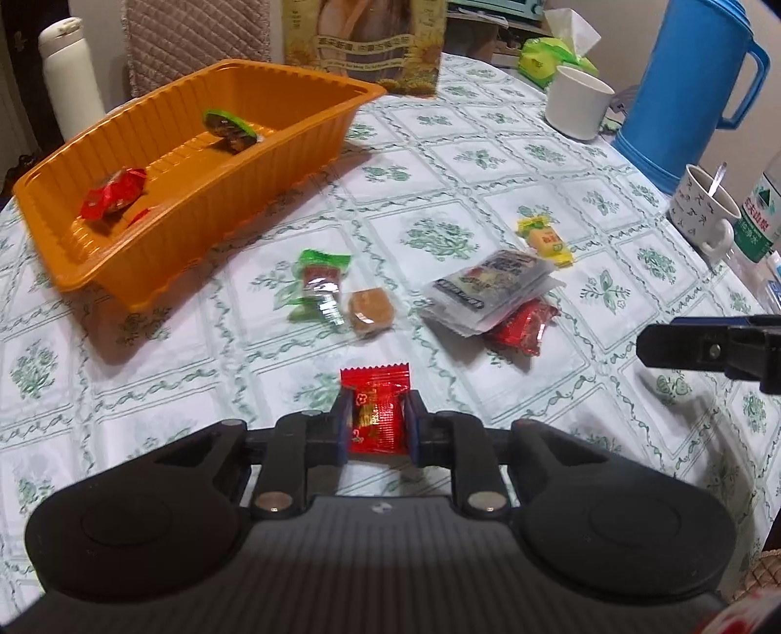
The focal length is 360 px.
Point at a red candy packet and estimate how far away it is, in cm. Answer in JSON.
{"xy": [376, 411], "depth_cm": 15.1}
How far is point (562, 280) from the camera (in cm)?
23.8
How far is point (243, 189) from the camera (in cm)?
21.5
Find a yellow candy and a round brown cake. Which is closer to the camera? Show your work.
Yellow candy: pixel (544, 238), depth ≈ 24.9 cm
Round brown cake: pixel (369, 307), depth ≈ 19.3 cm
Depths: 19.3 < 24.9
Closer: round brown cake
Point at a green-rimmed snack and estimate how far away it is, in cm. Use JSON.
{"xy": [229, 128], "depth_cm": 27.8}
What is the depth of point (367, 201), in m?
0.267
